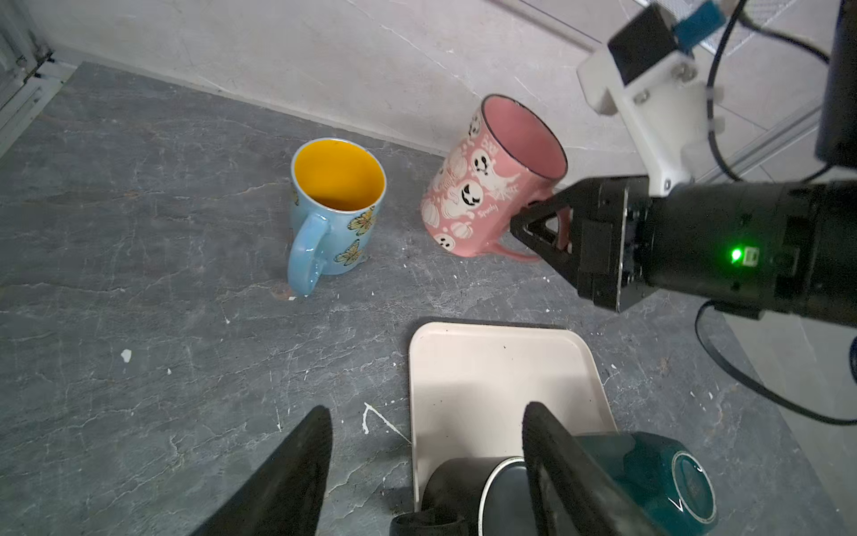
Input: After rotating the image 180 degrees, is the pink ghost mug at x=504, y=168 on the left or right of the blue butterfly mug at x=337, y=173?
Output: left
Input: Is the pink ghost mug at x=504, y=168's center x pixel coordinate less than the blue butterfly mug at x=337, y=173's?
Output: no
